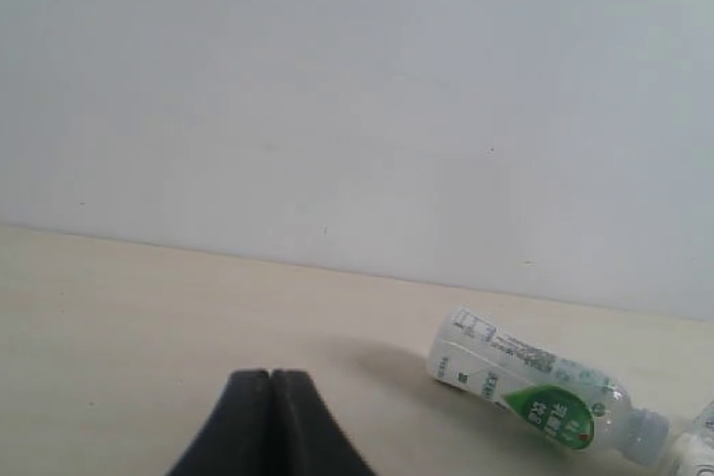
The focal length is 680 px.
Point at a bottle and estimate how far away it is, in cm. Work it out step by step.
Position in the image: (578, 406)
Edge pixels: (534, 425), (565, 359)
Apparent span = sqrt((565 - 534)^2 + (425 - 359)^2) = 73 px
Real span ≈ 5.7 cm
Distance = focal length * real span / apparent span = 680 * 5.7 / 73 = 53.1 cm
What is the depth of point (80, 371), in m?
0.483
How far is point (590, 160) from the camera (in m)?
0.742
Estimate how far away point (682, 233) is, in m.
0.803
